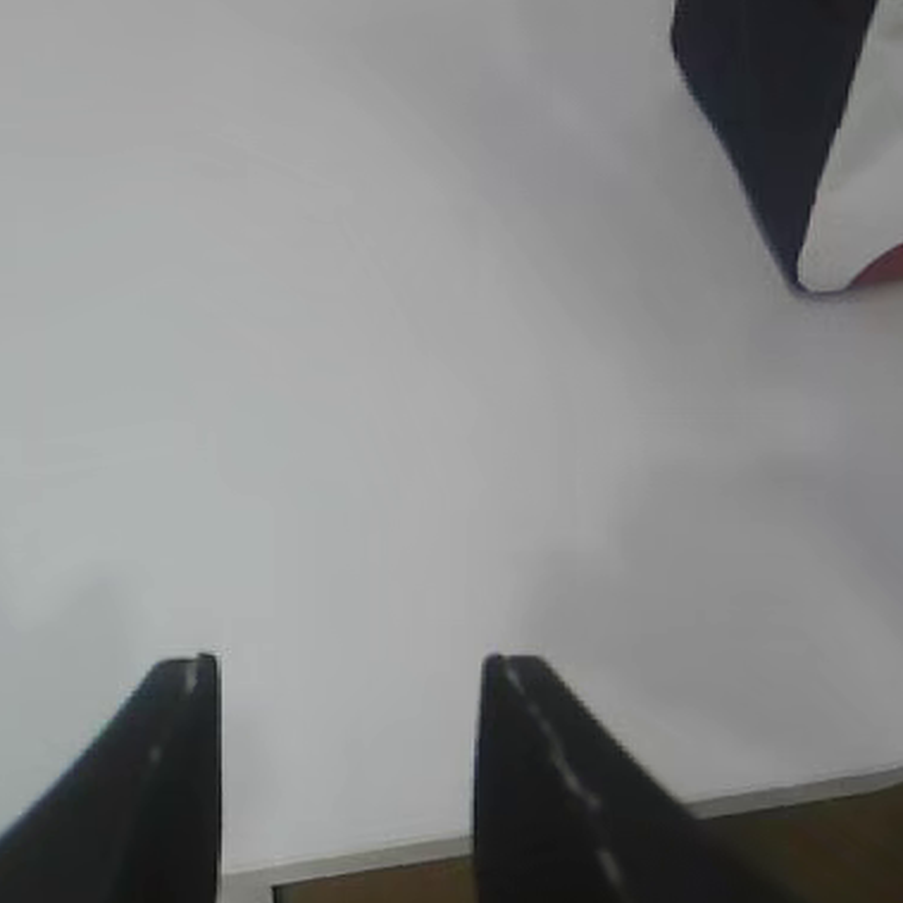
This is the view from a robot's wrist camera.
- In the wrist camera image, does the gripper need to move up or down to point straight at the lunch bag @ (804, 67)? Use a full sentence.
- In this camera frame, the fingers aim at the lunch bag @ (804, 67) once they move up.
- What is the projected distance from the fingertips to the lunch bag @ (804, 67) along the approach direction? Use a full sentence.
- Along the gripper's pointing direction, the lunch bag @ (804, 67) lies ahead of the fingertips by 278 mm.
- left or right for the lunch bag @ (804, 67)
Use a full sentence.
- Relative to the gripper, the lunch bag @ (804, 67) is on the right.
